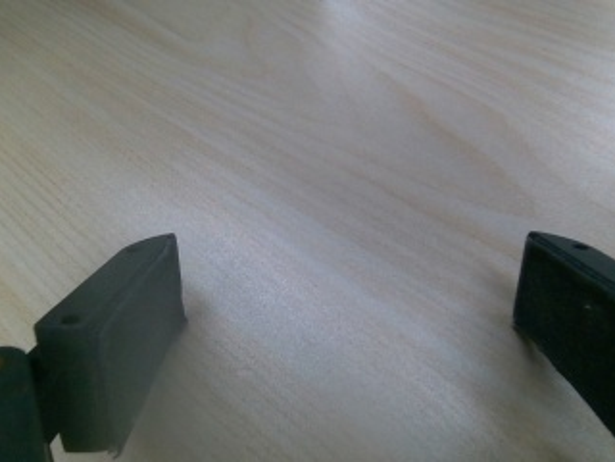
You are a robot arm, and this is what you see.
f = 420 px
Report the depth value at the surface at (16, 308). Answer in a sentence.
From where the picture was taken, the surface at (16, 308) is about 4 in away.
Looking at this photo, what's the depth of the surface at (164, 74)? Answer in a sentence.
The z-distance from the camera to the surface at (164, 74) is 6 in.
which of the surface at (250, 301) and the surface at (567, 60) does the camera see from farther away
Answer in a sentence.
Of the surface at (250, 301) and the surface at (567, 60), the one farther from the camera is the surface at (567, 60).
